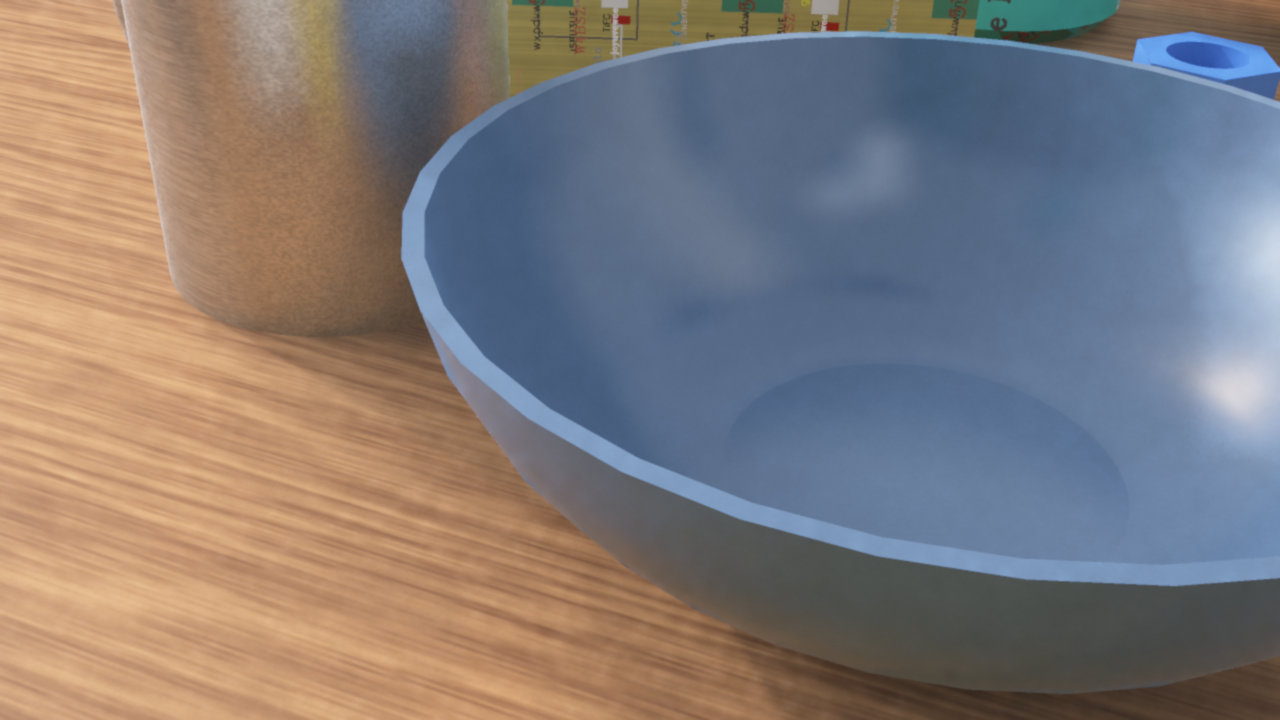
Q: Is the separation between the bowl at 888,345 and the camera under 0.13 m?
A: no
Q: How far away from the viewer does the spot at pixel 990,4 sit? (in meters) Round it.
A: approximately 0.40 m
Q: How far from the camera would you say the spot at pixel 1219,603 is? (in meters) Round it.
A: approximately 0.13 m
Q: Using depth, how far is the spot at pixel 990,4 from the bowl at 888,345? (in meters) Round it.
A: approximately 0.19 m
Q: is the camera less than 0.2 m away from the spot at pixel 959,7
A: no
Q: The spot at pixel 1044,369 — depth? (in meters) Round it.
A: approximately 0.24 m
Q: Estimate the real-world distance between the spot at pixel 1216,39 and the spot at pixel 1044,369. (in meters) Round it.
A: approximately 0.17 m
